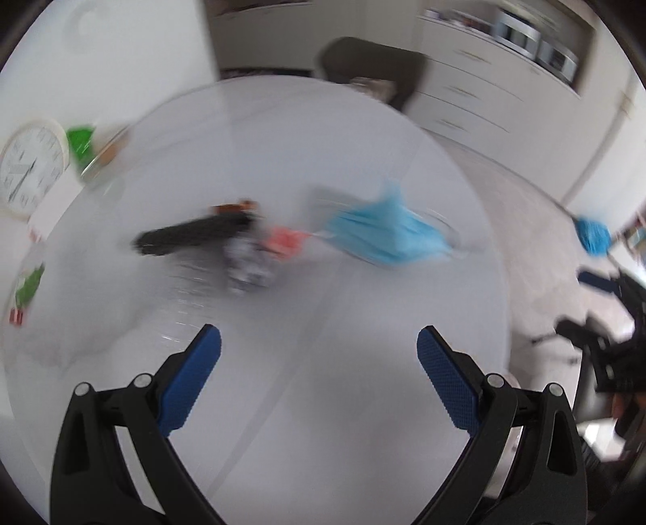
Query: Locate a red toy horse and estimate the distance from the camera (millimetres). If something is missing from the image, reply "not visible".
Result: not visible
Query: Camera-to-spot at (459,423) range in millimetres? Just the number.
Result: 64
Query: Guess how far the pink scrap is from the lens. In millimetres, please. Just the number. If something is missing from the image, reply "not visible".
Result: 289
Query: I'm wondering how far the spot at (372,57) is from the round white table at (363,404). In millimetres, please. Just the number. If something is missing from the image, reply "not visible".
Result: 979
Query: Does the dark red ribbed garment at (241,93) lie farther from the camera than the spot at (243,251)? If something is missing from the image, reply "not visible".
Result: not visible
